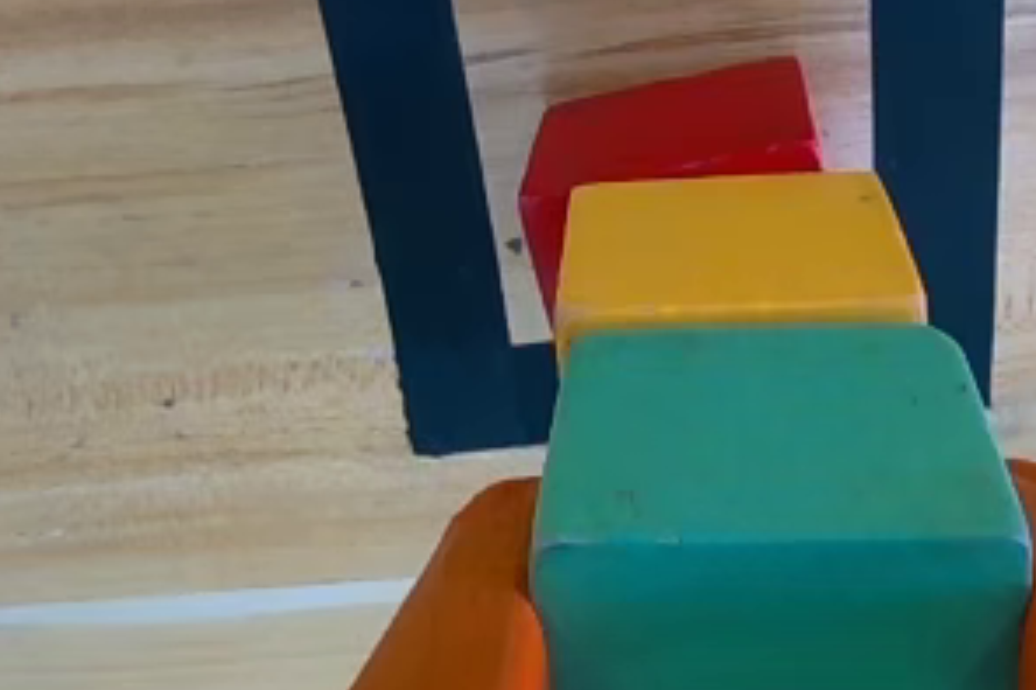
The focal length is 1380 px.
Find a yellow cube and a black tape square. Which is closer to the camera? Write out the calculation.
Yellow cube: pixel (736, 253), depth: about 15.0 cm
Black tape square: pixel (943, 47), depth: about 20.8 cm
Compare the depths: 15.0 < 20.8
Closer: yellow cube
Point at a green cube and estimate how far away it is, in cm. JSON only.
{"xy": [775, 593], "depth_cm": 11.3}
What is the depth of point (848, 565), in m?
0.112
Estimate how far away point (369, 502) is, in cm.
25.2
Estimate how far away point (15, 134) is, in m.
0.216
